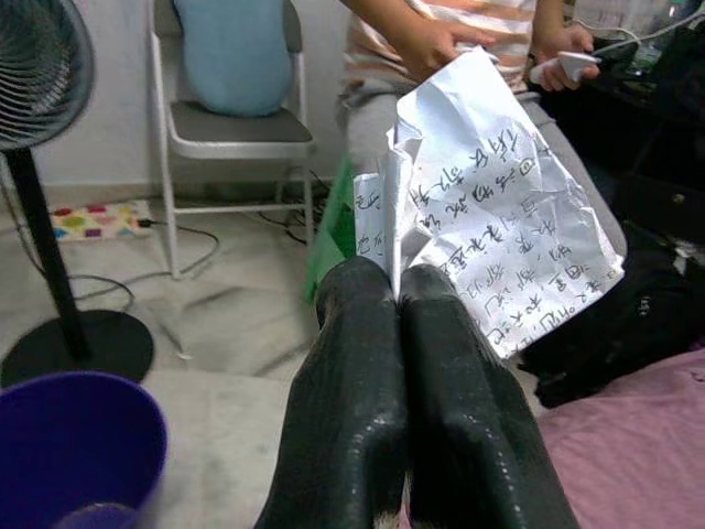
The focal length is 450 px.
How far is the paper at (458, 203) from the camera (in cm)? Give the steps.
True size ≈ 7.1 cm
Edge pixels: (399, 120), (548, 331)
Size in pixels = √((548 - 399)² + (331 - 120)²) = 258 px
Distance = focal length × true size / size in pixels = 450 × 7.1 / 258 = 12.4 cm
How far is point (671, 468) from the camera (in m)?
0.48
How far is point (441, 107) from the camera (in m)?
0.11
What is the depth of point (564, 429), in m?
0.50
